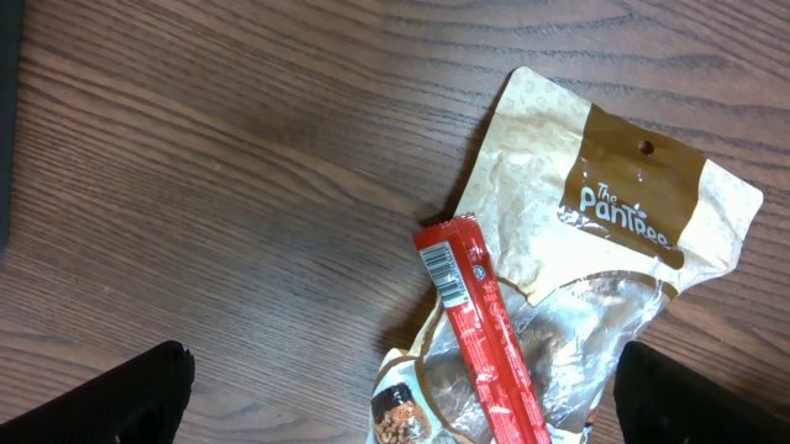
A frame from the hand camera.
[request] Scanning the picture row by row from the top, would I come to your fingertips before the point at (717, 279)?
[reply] Nope.
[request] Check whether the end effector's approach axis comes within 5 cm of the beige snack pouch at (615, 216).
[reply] nope
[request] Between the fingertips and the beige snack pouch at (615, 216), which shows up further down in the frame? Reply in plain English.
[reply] In the frame, the fingertips appear further down.
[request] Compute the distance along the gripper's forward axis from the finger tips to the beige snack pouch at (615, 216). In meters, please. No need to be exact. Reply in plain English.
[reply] Looking down the gripper's axis, the fingertips are behind the beige snack pouch at (615, 216) by 0.10 m.
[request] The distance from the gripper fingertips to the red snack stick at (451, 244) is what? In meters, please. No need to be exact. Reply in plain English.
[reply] From the fingertips, the distance to the red snack stick at (451, 244) comes to 0.11 m.
